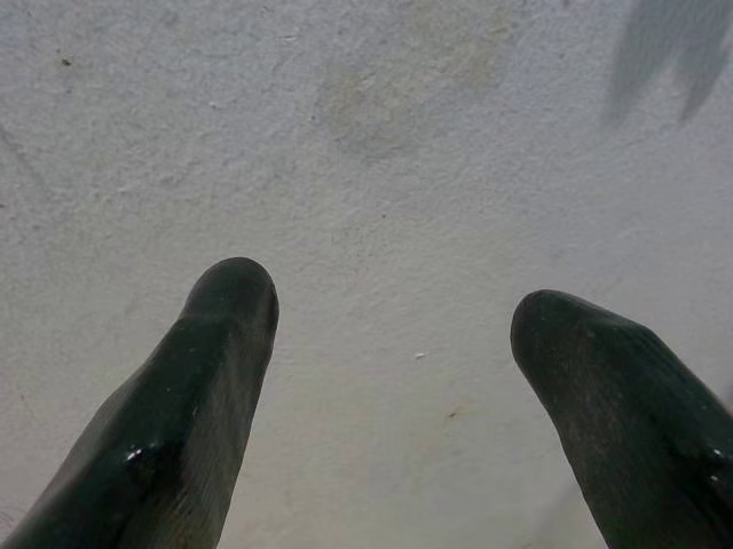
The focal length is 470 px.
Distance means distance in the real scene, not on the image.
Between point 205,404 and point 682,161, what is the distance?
8.09 inches

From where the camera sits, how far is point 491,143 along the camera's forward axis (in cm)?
16.3

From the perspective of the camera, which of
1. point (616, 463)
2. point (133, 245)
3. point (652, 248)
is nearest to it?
point (616, 463)

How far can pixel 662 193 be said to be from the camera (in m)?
0.20

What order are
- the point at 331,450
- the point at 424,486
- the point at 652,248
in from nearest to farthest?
the point at 652,248 < the point at 331,450 < the point at 424,486

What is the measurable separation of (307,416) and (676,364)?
18.8 centimetres

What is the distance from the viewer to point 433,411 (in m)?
0.25

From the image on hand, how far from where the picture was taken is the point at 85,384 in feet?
0.60

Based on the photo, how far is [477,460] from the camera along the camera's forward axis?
29.5 cm

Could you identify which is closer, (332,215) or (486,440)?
(332,215)

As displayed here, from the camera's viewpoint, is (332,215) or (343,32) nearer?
(343,32)

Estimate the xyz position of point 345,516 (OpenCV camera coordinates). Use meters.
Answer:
(-0.016, 0.156, 0.300)

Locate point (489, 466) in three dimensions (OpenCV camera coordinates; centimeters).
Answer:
(7.7, 12.5, 30.4)

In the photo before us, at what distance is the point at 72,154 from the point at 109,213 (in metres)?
0.02

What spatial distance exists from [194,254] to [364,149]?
0.223 feet

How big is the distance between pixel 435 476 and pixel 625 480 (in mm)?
249

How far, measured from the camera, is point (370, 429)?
24.9 centimetres

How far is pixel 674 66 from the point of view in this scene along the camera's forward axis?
0.530 ft

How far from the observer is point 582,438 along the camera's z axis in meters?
0.08

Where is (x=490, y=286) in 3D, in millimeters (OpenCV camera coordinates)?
(53, 5, 206)

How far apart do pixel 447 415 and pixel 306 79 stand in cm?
19.2

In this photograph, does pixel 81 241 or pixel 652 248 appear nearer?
pixel 81 241

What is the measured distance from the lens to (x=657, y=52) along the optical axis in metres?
0.16
